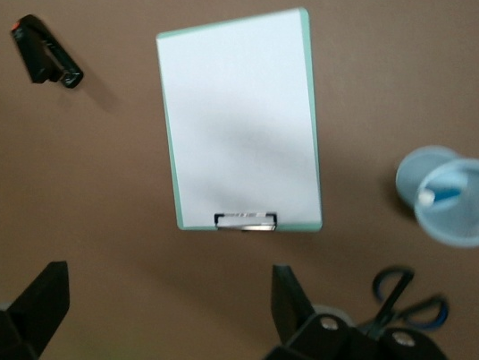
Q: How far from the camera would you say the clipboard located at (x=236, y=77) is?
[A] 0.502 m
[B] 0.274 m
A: [A] 0.502 m
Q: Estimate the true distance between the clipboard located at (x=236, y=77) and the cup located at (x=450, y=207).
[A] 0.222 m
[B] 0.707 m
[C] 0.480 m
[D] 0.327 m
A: [D] 0.327 m
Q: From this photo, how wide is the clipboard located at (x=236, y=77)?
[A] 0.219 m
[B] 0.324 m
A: [A] 0.219 m
